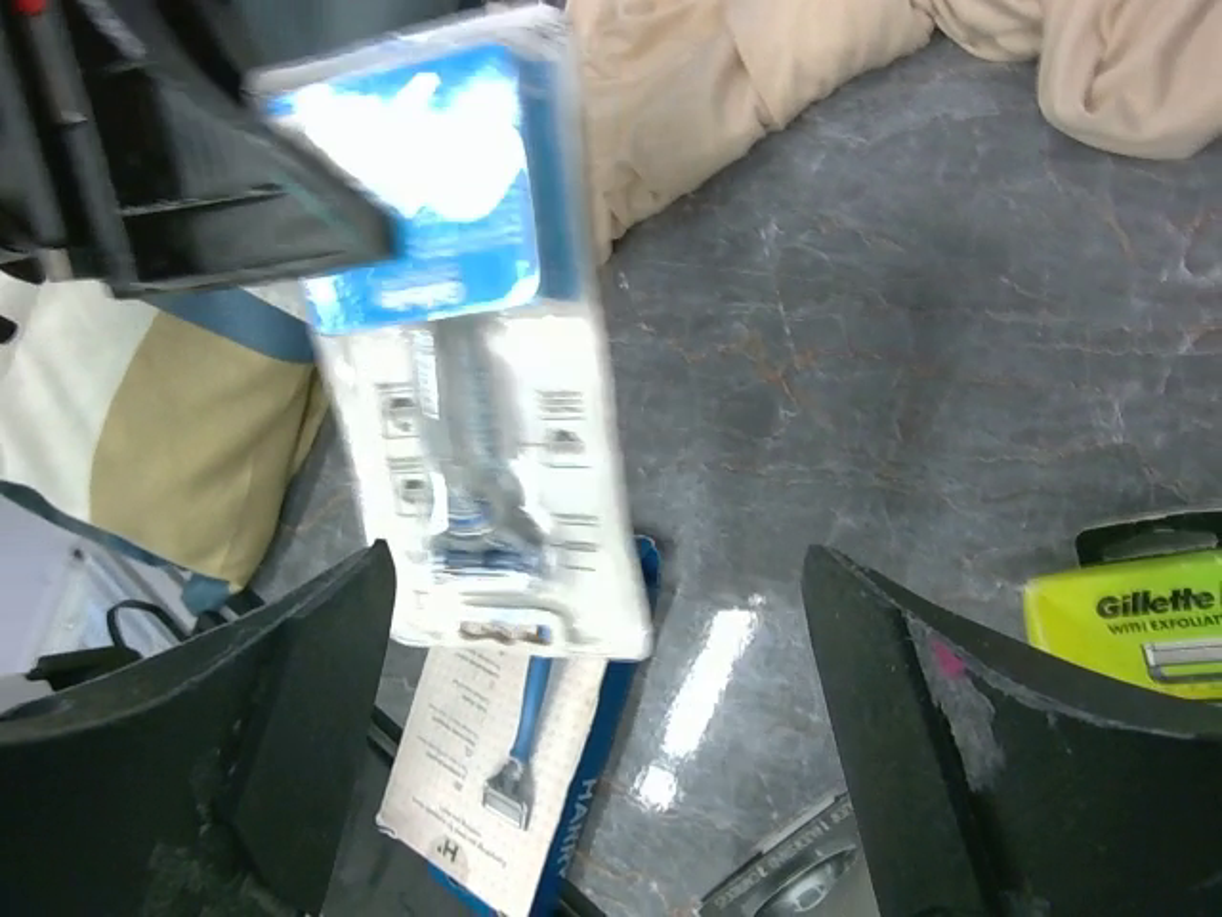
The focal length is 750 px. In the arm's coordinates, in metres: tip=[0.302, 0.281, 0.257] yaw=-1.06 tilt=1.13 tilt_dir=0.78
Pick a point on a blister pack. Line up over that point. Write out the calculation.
Blister pack: at (464, 344)
Where the gripper would land: (854, 589)
Error right in the picture ~ -0.070 m
Error up in the picture ~ 0.071 m
Picture right, in the arm's axes = (cos(yaw), sin(yaw)) = (cos(-1.06), sin(-1.06)) = (0.489, -0.872)
Picture up, in the arm's axes = (-sin(yaw), cos(yaw)) = (0.872, 0.489)
Move = error right * picture right + error up * picture up = -0.070 * (0.489, -0.872) + 0.071 * (0.872, 0.489) = (0.028, 0.096) m
New position = tip + move = (0.302, 0.281) + (0.028, 0.096) = (0.330, 0.377) m
Distance to move = sqrt(0.028**2 + 0.096**2) = 0.100 m
Lined up already (within 0.02 m)? 0.100 >= 0.02, so no
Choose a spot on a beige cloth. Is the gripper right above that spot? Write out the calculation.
Beige cloth: at (690, 77)
Where the gripper would land: (854, 589)
Error right in the picture ~ -0.055 m
Error up in the picture ~ 0.267 m
Picture right, in the arm's axes = (cos(yaw), sin(yaw)) = (cos(-1.06), sin(-1.06)) = (0.489, -0.872)
Picture up, in the arm's axes = (-sin(yaw), cos(yaw)) = (0.872, 0.489)
Move = error right * picture right + error up * picture up = -0.055 * (0.489, -0.872) + 0.267 * (0.872, 0.489) = (0.206, 0.179) m
New position = tip + move = (0.302, 0.281) + (0.206, 0.179) = (0.508, 0.460) m
Distance to move = sqrt(0.206**2 + 0.179**2) = 0.273 m
Lined up (within 0.02 m)? 0.273 >= 0.02, so no
